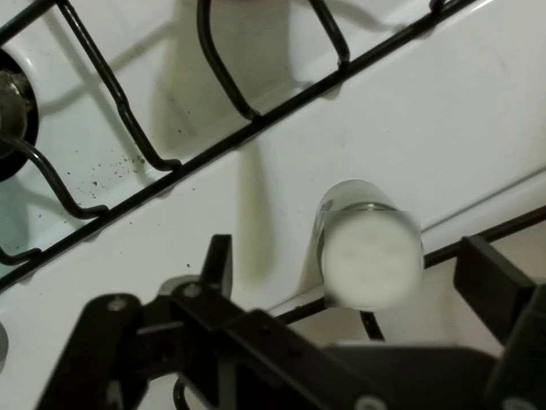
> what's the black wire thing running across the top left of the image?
It's a burner grate on a stovetop.
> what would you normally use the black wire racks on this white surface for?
They hold pots and pans above the burners while cooking.
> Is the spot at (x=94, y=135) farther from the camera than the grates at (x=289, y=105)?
yep
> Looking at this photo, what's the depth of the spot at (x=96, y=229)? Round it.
roughly 27 centimetres
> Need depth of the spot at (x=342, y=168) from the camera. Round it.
roughly 24 centimetres
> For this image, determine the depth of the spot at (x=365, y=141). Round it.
roughly 24 centimetres
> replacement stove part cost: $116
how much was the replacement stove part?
$116
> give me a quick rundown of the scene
A black gripper is reaching over a white stovetop with black wire grates. A small clear cylindrical container with a white top sits between the gripper's fingers. There are some dark crumbs or specks on the stove near the burner at the left.
